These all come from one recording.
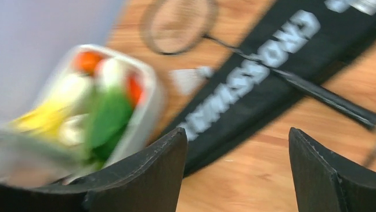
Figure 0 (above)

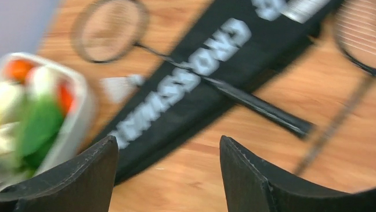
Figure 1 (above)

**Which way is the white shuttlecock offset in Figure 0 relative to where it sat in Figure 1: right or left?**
right

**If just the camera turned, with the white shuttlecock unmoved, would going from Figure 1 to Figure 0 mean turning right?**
no

